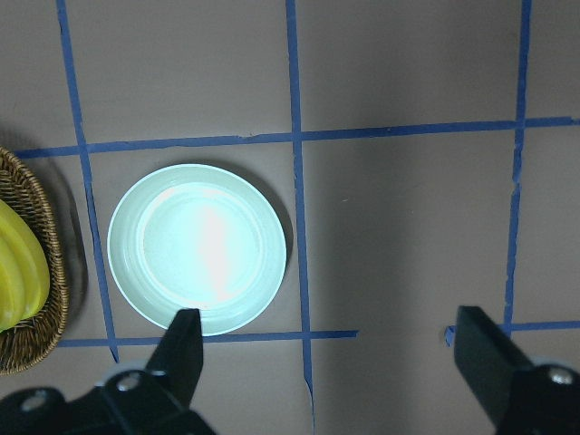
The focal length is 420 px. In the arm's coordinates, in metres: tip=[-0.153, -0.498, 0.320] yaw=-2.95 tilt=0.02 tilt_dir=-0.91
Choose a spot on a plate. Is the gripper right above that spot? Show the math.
Plate: pixel (196, 236)
Where the gripper would land: (316, 196)
Error right in the image ≈ -0.137 m
Error up in the image ≈ -0.043 m
Image right, in the arm's axes = (cos(yaw), sin(yaw)) = (cos(-2.95), sin(-2.95)) = (-0.982, -0.190)
Image up, in the arm's axes = (-sin(yaw), cos(yaw)) = (0.190, -0.982)
Move = error right · image right + error up · image up = -0.137 · (-0.982, -0.190) + (-0.043) · (0.190, -0.982) = (0.126, 0.068) m
New position = tip + move = (-0.153, -0.498) + (0.126, 0.068) = (-0.027, -0.430) m
Distance to move = √(0.126² + 0.068²) = 0.143 m
Lined up (within 0.02 m)? 0.143 ≥ 0.02, so no
